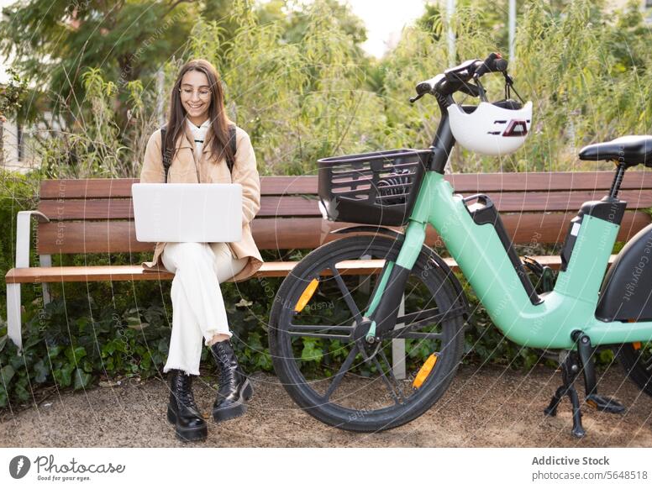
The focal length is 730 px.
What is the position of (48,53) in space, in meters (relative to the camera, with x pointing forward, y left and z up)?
(4.39, 1.66, 1.15)

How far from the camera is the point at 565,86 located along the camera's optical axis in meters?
4.44

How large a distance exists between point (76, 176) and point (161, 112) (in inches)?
26.3

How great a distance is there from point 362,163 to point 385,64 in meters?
2.96

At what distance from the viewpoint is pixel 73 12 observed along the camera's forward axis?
4.51 meters

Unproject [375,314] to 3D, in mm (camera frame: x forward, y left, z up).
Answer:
(2574, -176, -247)

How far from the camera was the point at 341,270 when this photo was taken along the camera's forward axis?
3012 mm

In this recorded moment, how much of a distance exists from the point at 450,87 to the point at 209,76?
0.95 meters

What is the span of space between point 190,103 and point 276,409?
128cm

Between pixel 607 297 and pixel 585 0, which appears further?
pixel 585 0

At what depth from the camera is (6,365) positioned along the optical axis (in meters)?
3.04

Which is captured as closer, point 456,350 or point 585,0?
point 456,350

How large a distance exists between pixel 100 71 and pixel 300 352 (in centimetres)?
218

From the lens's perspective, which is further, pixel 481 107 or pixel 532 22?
pixel 532 22

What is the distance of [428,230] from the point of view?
11.5 feet

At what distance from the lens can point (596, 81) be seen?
445 cm

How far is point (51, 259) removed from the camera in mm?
3628

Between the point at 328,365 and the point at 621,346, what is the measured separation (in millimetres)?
1250

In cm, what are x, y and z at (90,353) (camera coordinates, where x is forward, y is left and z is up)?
(320, 103, -48)

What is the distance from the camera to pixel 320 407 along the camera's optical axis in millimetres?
2607

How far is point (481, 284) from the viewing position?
263 centimetres
